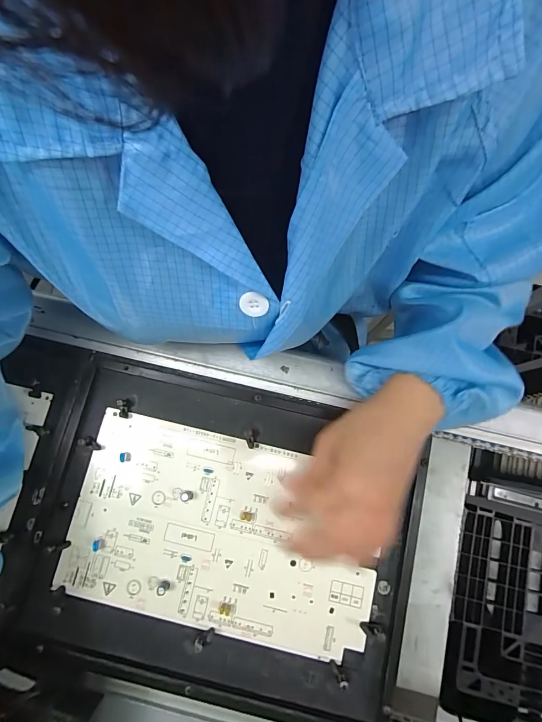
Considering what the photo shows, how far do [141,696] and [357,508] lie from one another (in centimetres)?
25.7

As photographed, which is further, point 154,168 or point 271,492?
point 271,492

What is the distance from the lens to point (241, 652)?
32.3cm

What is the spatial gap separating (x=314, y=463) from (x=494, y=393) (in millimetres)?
162

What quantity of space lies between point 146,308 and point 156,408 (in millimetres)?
148

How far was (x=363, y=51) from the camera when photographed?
0.164 meters

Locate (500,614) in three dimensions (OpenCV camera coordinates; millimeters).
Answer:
(532, 593, 849)

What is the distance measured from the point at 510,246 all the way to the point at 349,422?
0.189 metres

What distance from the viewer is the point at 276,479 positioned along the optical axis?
35.5 centimetres

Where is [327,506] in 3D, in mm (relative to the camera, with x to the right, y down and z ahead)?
(42, 111, 276)

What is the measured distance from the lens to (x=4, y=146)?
17.3 cm

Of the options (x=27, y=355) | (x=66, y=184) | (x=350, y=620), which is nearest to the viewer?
(x=66, y=184)

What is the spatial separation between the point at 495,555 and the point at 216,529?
883 mm

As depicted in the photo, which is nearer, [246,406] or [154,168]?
[154,168]

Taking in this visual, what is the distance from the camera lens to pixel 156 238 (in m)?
0.222

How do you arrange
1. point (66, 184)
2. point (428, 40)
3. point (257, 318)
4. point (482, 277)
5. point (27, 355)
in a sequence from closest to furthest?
point (428, 40) < point (66, 184) < point (257, 318) < point (482, 277) < point (27, 355)

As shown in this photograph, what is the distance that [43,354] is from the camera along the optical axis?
0.365 meters

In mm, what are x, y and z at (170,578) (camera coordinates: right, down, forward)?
(-94, 203, 331)

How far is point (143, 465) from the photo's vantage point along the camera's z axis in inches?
13.95

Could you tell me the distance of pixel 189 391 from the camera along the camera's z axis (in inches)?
14.74

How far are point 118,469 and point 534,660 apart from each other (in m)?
1.025

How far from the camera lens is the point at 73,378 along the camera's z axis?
0.361m

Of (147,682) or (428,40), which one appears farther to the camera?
(147,682)
